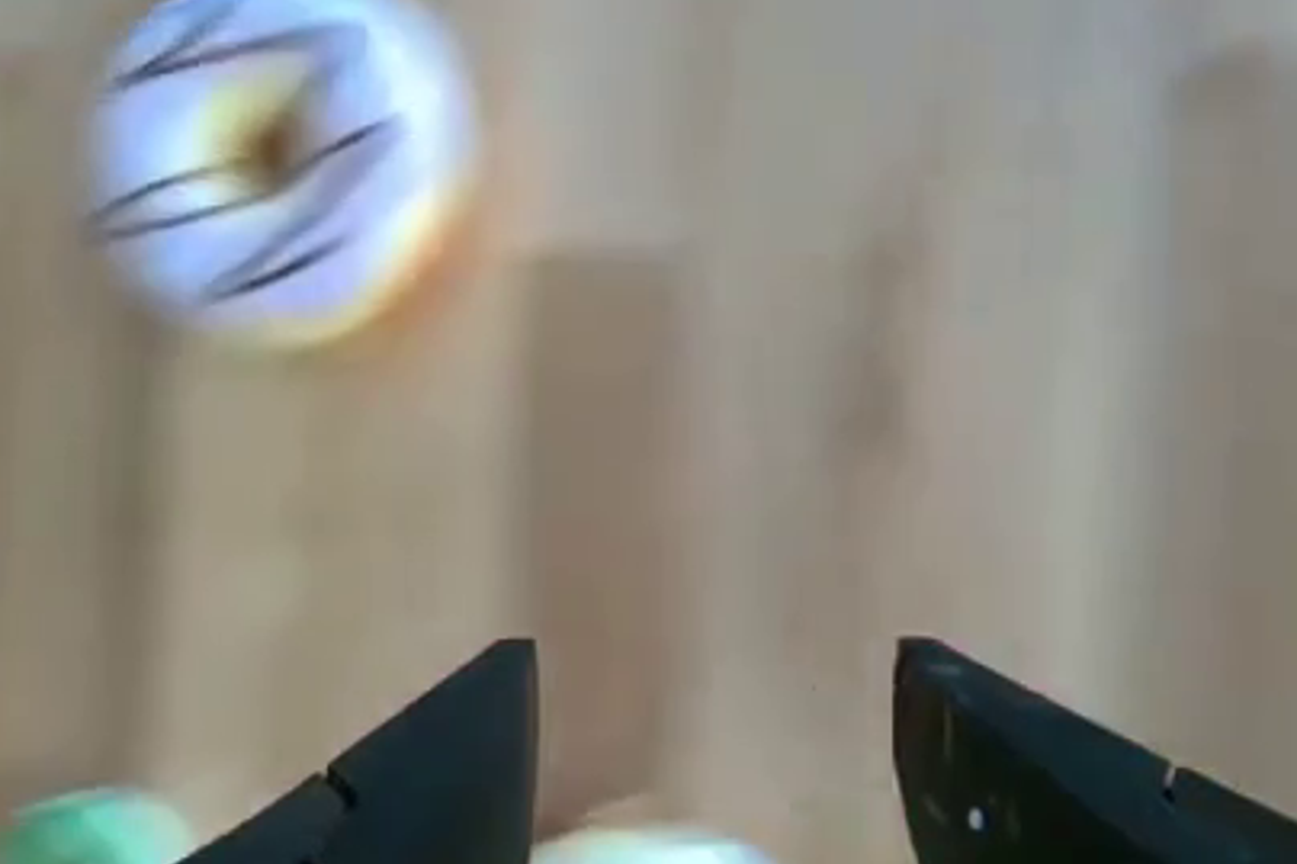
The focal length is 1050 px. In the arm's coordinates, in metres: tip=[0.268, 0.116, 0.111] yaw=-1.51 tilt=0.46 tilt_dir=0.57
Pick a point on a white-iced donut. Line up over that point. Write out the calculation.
White-iced donut: pixel (284, 110)
Going straight down, the gripper lands at: (803, 611)
Offset right in the image: about -0.102 m
Offset up in the image: about 0.103 m
Image right, in the arm's axes = (cos(yaw), sin(yaw)) = (cos(-1.51), sin(-1.51)) = (0.061, -0.998)
Image up, in the arm's axes = (-sin(yaw), cos(yaw)) = (0.998, 0.061)
Move = offset right * image right + offset up * image up = -0.102 * (0.061, -0.998) + 0.103 * (0.998, 0.061) = (0.097, 0.108) m
New position = tip + move = (0.268, 0.116) + (0.097, 0.108) = (0.365, 0.224) m
Length of the move = sqrt(0.097^2 + 0.108^2) = 0.145 m
Lined up already (within 0.02 m)? 0.145 >= 0.02, so no
